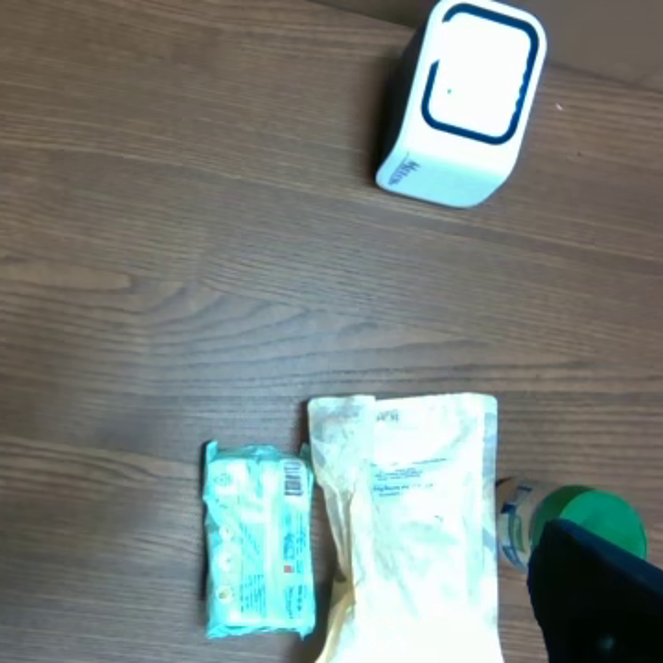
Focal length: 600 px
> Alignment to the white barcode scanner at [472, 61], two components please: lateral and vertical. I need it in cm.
15.9 centimetres to the right and 6.0 centimetres up
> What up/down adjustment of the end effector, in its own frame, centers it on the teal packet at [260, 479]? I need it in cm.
19.4 centimetres down
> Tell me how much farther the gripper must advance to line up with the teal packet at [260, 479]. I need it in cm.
24.7 centimetres
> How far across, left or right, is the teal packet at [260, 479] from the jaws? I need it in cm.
1.1 centimetres to the right
